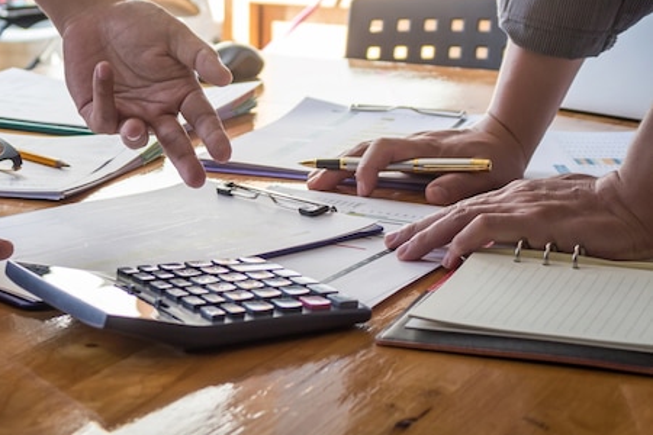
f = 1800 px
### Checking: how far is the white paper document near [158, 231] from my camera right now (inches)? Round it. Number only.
43

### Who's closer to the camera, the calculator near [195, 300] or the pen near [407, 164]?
calculator

